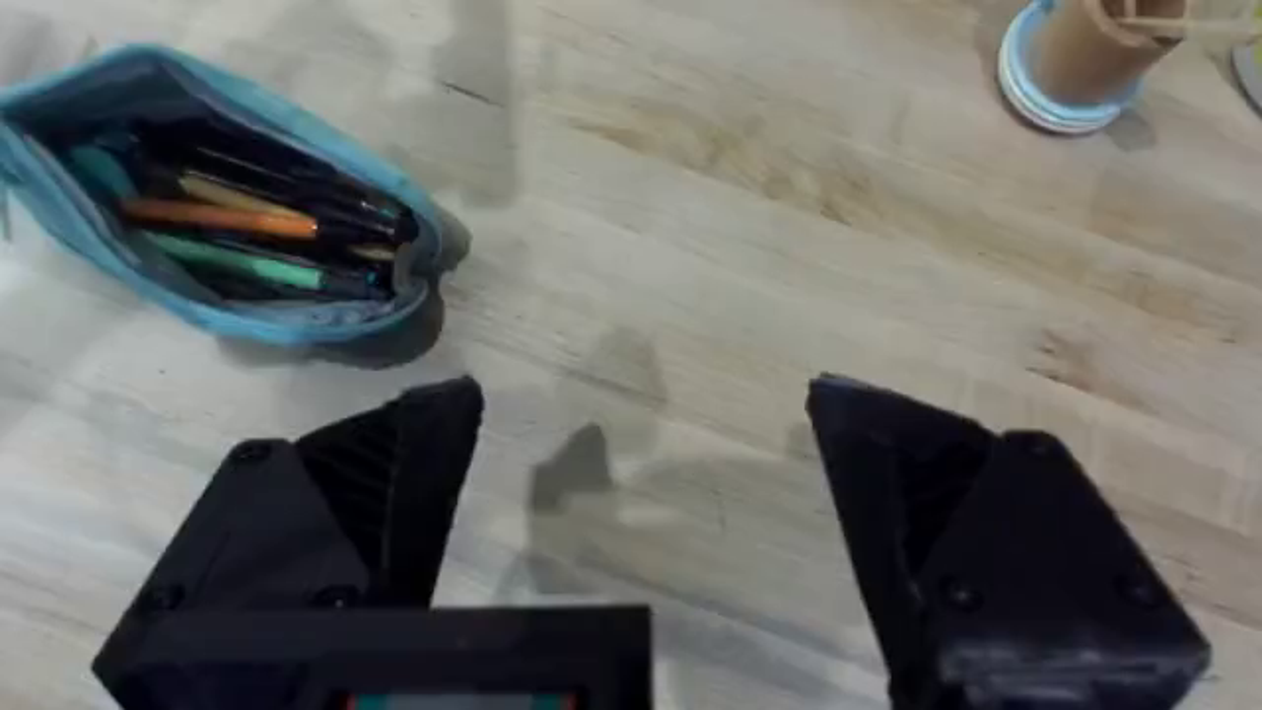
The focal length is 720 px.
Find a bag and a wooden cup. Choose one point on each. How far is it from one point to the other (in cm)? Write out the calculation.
Bag: pixel (119, 89), depth ≈ 31.8 cm
Wooden cup: pixel (1089, 56), depth ≈ 37.0 cm
Difference in the image plane ≈ 46.3 cm
Depth difference = 37.0 - 31.8 = 5.2 cm
Total distance = sqrt(difference in the image plane^2 + depth difference^2) = sqrt(46.3^2 + 5.2^2) = 46.6 cm
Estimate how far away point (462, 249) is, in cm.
40.4
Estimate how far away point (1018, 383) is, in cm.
39.9
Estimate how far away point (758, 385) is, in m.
0.40
